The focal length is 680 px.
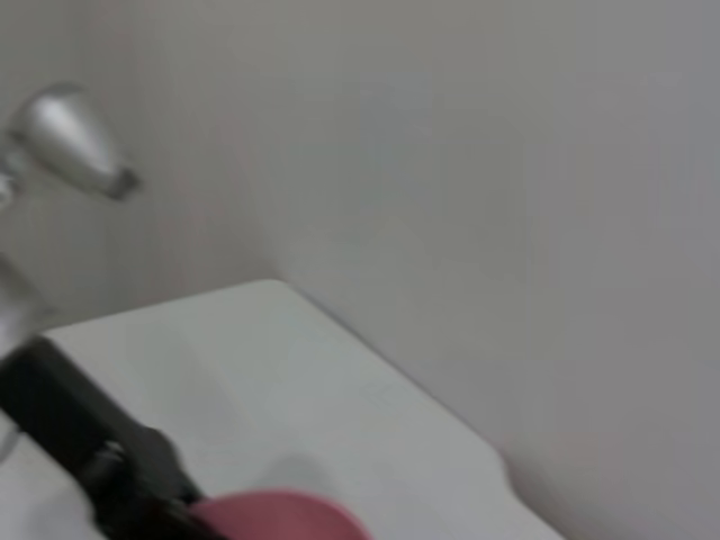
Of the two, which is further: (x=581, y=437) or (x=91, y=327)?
(x=91, y=327)

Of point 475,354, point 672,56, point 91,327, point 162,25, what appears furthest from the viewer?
point 162,25

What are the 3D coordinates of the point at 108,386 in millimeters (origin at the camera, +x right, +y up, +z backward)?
(-225, -100, -596)

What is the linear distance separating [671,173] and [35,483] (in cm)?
45.7

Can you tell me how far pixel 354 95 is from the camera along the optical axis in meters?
0.567

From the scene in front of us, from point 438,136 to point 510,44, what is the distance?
9.2 centimetres

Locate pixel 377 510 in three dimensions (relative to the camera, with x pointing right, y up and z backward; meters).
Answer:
(0.007, -0.160, -0.460)

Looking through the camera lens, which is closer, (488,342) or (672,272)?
(672,272)

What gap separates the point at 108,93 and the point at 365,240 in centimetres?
74.4

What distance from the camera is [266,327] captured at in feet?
2.279

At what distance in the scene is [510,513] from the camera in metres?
0.456

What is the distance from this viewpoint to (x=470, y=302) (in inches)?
19.65

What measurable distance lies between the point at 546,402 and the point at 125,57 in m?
0.859

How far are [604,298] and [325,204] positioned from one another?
328mm

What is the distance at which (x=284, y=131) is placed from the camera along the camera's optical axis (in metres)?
0.678

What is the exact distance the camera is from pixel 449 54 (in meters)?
0.464

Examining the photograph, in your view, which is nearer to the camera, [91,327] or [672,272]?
[672,272]

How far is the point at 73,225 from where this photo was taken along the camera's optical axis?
3.810 ft

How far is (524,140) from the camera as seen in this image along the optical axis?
0.420 metres

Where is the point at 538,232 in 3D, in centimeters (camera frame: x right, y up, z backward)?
(10.6, 2.4, -42.4)

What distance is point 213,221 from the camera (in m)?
0.880

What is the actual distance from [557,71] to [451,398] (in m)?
0.270

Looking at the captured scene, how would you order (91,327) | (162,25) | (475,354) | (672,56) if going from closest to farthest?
(672,56)
(475,354)
(91,327)
(162,25)
